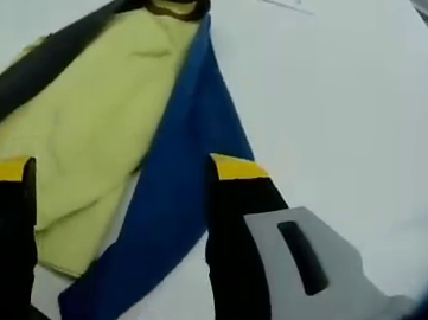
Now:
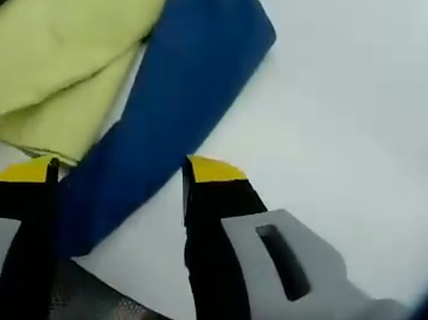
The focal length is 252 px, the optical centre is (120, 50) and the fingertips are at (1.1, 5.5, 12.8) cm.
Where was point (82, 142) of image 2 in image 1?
[84, 262]
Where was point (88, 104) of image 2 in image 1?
[88, 231]
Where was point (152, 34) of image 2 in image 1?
[143, 169]
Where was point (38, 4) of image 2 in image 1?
[39, 122]
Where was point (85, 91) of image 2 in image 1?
[86, 219]
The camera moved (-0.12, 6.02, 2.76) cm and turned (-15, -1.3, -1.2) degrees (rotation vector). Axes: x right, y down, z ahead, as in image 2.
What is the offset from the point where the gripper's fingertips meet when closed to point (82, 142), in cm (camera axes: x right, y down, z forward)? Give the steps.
Same point in image 1: (84, 262)
Lens distortion: too large to triangulate
Depth by eye ≈ 15.5 cm
Right of the camera ≈ -2.5 cm
Down from the camera ≈ 6.0 cm
Offset = (right, down, depth) - fingertips = (-2.5, 6.0, 15.5) - (1.1, 5.5, 12.8) = (-3.6, 0.5, 2.7) cm
Is that point where the fingertips would close? no
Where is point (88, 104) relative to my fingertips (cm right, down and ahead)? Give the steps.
Same point in image 1: (88, 231)
Lens distortion: too large to triangulate
Depth by eye ≈ 17.2 cm
Right of the camera = (x - centre x) × depth / focal length = (88 - 120) × 17.2 / 252 = -2.2 cm
Down from the camera = (y - centre y) × depth / focal length = (104 - 50) × 17.2 / 252 = 3.7 cm
Offset = (right, down, depth) - fingertips = (-2.2, 3.7, 17.2) - (1.1, 5.5, 12.8) = (-3.3, -1.8, 4.4) cm
Is that point where the fingertips would close? no
